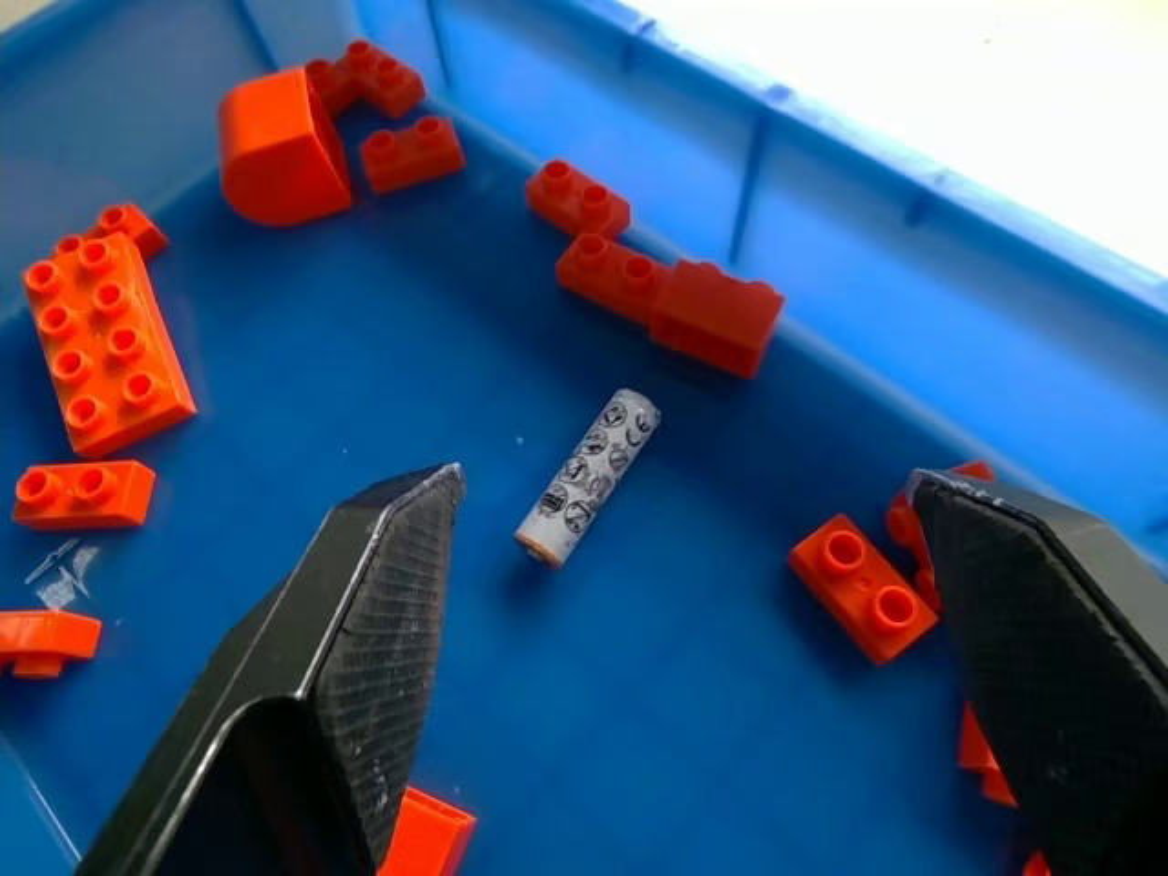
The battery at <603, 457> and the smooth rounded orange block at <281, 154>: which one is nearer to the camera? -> the battery
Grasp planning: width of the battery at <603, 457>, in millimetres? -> ~12 mm
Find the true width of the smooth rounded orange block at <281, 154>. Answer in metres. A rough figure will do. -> ~0.04 m
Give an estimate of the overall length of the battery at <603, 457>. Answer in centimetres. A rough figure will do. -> ~5 cm
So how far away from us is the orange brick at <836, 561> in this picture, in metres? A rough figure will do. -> ~0.15 m
